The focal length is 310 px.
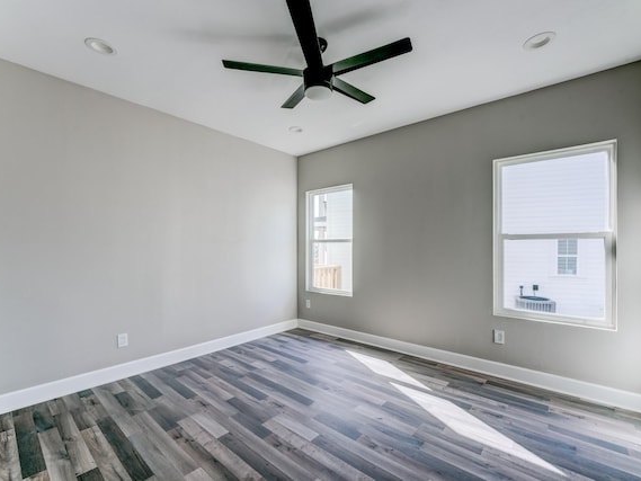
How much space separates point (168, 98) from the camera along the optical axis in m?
3.19

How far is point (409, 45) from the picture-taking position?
5.78 feet

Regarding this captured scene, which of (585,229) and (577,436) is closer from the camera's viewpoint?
(577,436)

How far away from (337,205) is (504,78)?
255cm

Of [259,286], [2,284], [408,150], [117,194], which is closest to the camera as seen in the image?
[2,284]

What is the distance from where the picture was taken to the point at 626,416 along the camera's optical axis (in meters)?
2.36

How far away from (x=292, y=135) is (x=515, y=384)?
12.3ft

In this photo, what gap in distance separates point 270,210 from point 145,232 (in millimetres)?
1776

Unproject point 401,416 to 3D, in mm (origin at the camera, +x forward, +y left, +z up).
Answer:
(2409, -633, -1368)

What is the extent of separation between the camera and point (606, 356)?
2.55 metres

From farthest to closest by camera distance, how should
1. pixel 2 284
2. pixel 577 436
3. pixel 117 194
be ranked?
1. pixel 117 194
2. pixel 2 284
3. pixel 577 436

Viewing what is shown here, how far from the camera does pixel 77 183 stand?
2927 mm

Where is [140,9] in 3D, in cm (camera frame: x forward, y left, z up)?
(200, 114, 146)

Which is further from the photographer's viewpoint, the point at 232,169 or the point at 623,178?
the point at 232,169

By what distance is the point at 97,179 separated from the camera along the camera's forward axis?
3041 millimetres

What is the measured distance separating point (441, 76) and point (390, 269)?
7.25 ft

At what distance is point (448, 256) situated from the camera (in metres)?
3.43

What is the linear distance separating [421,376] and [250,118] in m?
3.37

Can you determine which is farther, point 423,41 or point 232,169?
point 232,169

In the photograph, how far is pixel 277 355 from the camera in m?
3.74

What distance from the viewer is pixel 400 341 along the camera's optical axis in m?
3.83

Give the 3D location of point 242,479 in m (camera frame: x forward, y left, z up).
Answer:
(1.79, 0.44, -1.36)

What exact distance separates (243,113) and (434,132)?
217cm
